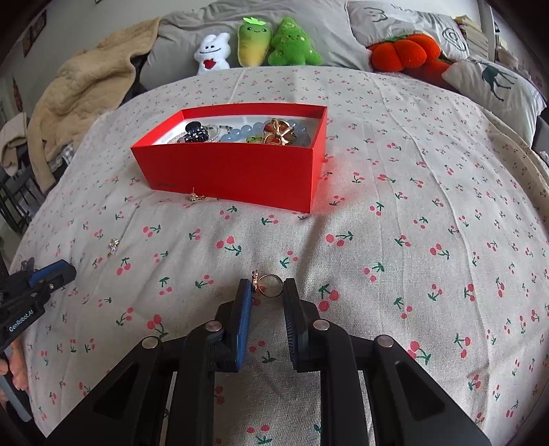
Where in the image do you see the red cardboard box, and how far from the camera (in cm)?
(233, 171), 15.6 cm

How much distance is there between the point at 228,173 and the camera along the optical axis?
0.160 metres

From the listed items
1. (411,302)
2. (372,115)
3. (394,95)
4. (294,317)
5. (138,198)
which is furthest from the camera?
(394,95)

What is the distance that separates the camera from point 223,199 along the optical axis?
0.608 feet

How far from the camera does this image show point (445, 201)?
0.145 meters

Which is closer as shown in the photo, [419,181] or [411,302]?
[411,302]

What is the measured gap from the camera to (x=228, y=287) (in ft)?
0.421

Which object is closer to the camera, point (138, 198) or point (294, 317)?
point (294, 317)

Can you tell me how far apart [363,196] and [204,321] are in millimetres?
150

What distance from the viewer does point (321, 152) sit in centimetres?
17.7

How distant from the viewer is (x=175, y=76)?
61.1cm

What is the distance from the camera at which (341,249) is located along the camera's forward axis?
133 millimetres

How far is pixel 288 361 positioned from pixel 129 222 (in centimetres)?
18.6

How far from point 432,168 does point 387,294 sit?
0.568 ft

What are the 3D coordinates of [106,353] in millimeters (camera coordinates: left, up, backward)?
(109, -83, -92)

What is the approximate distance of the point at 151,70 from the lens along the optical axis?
586mm

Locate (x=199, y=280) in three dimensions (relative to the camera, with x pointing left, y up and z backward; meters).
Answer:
(0.046, -0.033, -0.134)

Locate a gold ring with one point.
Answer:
(271,288)

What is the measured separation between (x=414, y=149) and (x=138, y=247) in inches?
12.60
